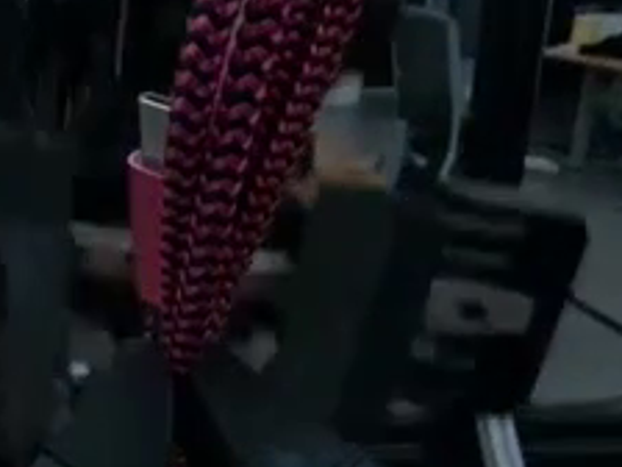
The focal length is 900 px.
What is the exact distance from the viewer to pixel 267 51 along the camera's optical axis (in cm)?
9.6

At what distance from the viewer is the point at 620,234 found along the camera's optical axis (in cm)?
477.8

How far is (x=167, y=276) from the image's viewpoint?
9.9 centimetres

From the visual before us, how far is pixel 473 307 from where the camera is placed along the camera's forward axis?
0.227 metres

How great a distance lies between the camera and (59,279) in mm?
188

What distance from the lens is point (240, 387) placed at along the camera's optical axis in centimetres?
9.1

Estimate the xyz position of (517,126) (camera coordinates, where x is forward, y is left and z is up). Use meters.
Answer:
(0.706, -0.144, 0.078)

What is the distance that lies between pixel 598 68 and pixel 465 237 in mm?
5667

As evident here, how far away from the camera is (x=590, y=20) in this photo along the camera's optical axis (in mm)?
5692

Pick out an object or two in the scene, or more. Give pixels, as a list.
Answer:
- maroon cable (259, 37)

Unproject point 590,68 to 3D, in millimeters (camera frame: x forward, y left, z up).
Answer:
(5649, -1544, 949)

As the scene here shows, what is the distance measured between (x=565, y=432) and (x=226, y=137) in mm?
807

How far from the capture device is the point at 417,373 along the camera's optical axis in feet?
0.737
